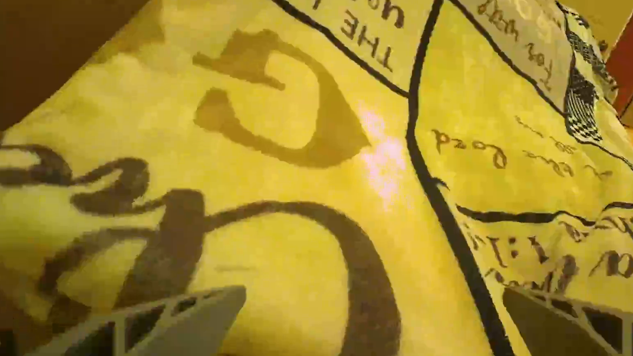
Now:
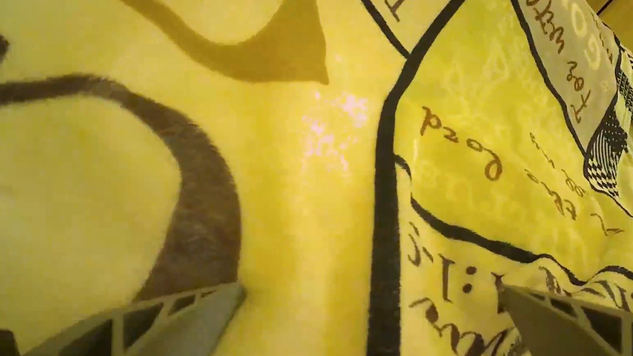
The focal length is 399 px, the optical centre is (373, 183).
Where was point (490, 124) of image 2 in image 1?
[484, 123]
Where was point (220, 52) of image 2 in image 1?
[306, 153]
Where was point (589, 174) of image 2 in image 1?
[572, 131]
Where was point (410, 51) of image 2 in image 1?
[408, 91]
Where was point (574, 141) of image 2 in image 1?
[551, 108]
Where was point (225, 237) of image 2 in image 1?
[376, 270]
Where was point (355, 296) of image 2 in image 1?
[457, 279]
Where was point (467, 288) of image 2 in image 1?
[514, 253]
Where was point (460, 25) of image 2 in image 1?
[435, 53]
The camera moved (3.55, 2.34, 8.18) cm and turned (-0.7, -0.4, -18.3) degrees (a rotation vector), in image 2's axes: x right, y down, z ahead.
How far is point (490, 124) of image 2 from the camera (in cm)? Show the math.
Same point in image 1: (484, 123)
Lens distortion: small
With the camera's turn undone = (484, 123) rotated by (0.7, 0.4, 18.3) degrees = (501, 156)
Parallax in y = 156 − 124 = 32 px
Pixels from centre = 156 − 183 = -27 px
Depth = (focal length × move down − pixels from centre × move ahead) ÷ parallax = (399 × 2.34 − (-27) × 8.18) ÷ 32 = (933.66 − (-220.86)) ÷ 32 = 1154.52 ÷ 32 = 36.1 cm
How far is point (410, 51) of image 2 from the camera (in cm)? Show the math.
Same point in image 1: (408, 91)
Lens distortion: small
With the camera's turn undone = (408, 91) rotated by (0.7, 0.4, 18.3) degrees = (439, 102)
Parallax in y = 102 − 51 = 51 px
Pixels from centre = 102 − 183 = -81 px
Depth = (focal length × move down − pixels from centre × move ahead) ÷ parallax = (399 × 2.34 − (-81) × 8.18) ÷ 51 = (933.66 − (-662.58)) ÷ 51 = 1596.24 ÷ 51 = 31.3 cm
